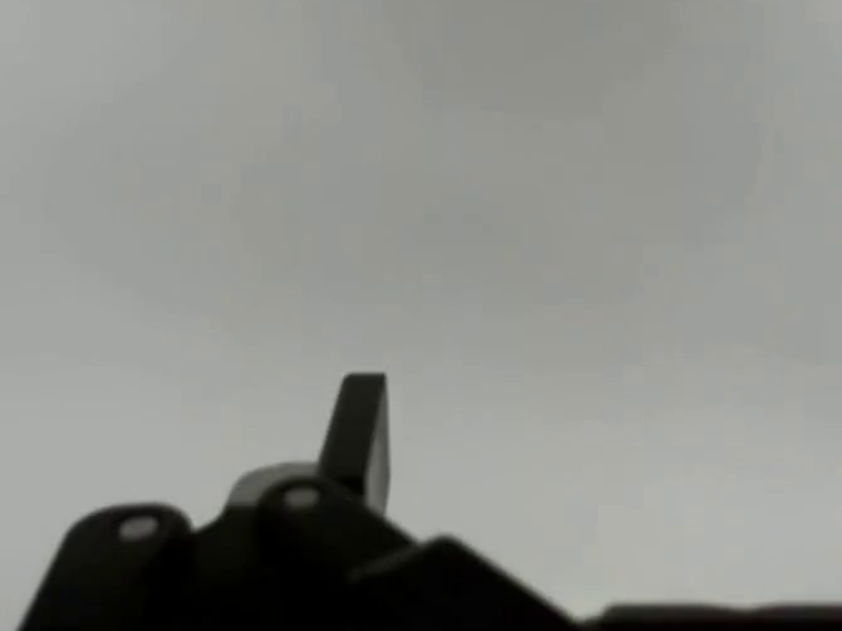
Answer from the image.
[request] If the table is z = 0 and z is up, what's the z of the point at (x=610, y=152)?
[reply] It's 0.0 cm up.
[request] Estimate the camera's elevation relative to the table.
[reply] It's 39.4 cm up.
